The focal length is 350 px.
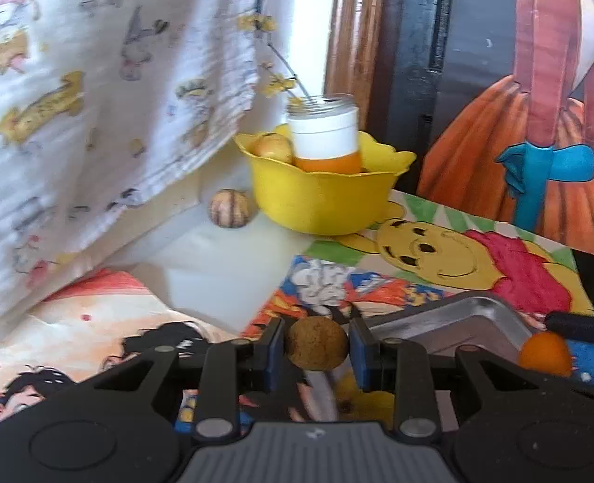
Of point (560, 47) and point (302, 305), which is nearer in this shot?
point (302, 305)

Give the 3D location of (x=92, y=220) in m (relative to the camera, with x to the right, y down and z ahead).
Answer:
(-0.166, -0.017, 0.246)

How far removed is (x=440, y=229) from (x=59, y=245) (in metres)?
0.459

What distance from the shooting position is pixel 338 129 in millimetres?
363

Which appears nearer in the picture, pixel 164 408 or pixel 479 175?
pixel 164 408

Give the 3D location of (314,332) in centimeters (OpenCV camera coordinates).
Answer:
(0.7, 3.9, 14.6)

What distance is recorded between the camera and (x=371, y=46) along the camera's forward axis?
0.462 m

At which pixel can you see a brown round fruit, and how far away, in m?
(315,349), 0.142 m

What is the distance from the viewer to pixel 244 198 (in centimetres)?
42.3

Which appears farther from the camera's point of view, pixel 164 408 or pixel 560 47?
pixel 560 47

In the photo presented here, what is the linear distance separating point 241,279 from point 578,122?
750mm

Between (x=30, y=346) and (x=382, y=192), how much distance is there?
1.239 ft

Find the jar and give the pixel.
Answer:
(324, 133)

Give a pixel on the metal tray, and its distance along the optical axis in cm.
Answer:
(477, 320), 28.6 cm

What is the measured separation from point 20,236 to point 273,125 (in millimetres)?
387

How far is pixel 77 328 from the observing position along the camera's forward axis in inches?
9.29

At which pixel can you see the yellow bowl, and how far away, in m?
[323,198], 0.365 m

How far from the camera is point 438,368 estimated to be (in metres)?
0.093

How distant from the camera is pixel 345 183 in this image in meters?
0.346

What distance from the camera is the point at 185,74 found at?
11.53 inches

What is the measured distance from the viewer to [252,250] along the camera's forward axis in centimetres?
38.7
